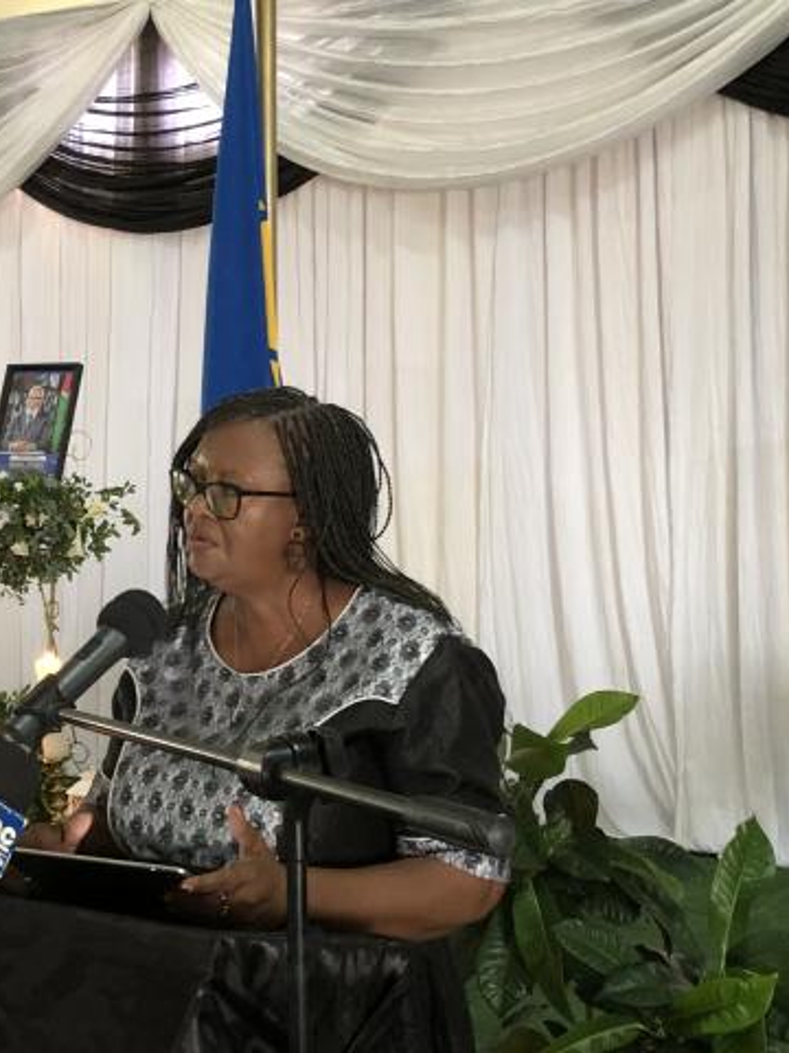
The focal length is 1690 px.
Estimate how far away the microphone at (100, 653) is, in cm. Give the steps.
Edge pixels: (154, 596), (23, 744)
Physical size across the view ≈ 17.5 cm
Size in the image = √((154 − 23)² + (744 − 596)²) = 198 px
Depth = focal length × physical size ÷ size in the image = 1690 × 17.5 ÷ 198 = 149.4 cm
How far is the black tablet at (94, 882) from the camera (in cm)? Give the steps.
Edge pixels: (7, 872), (177, 893)
Physical size across the view ≈ 18.4 cm
Size in the image = √((177 − 7)² + (893 − 872)²) = 171 px
Depth = focal length × physical size ÷ size in the image = 1690 × 18.4 ÷ 171 = 181.8 cm
